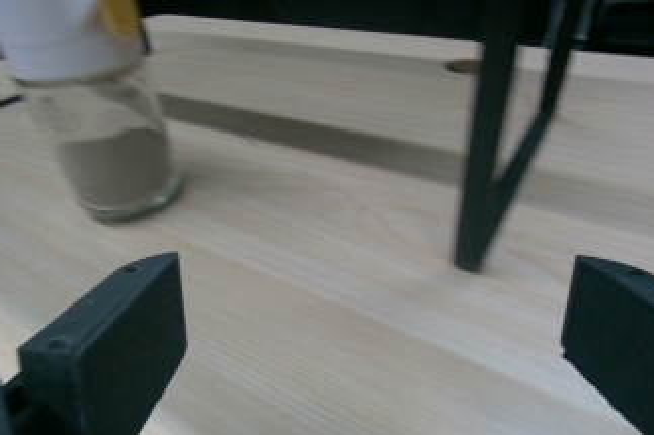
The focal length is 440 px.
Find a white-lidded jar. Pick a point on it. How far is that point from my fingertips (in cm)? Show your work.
Where the fingertips would meet: pixel (365, 276), depth ≈ 11.2 cm
White-lidded jar: pixel (67, 41), depth ≈ 14.1 cm
Ahead = object depth − fingertip depth = 14.1 − 11.2 = 2.9 cm
Right of the fingertips ≈ -9.4 cm
Down from the fingertips ≈ -7.4 cm
Total distance = √(ahead² + right² + down²) = √(2.9² + (-9.4)² + (-7.4)²) = 12.3 cm
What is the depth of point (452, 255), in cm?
14.7
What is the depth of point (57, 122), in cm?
15.7
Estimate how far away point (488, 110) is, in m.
0.111
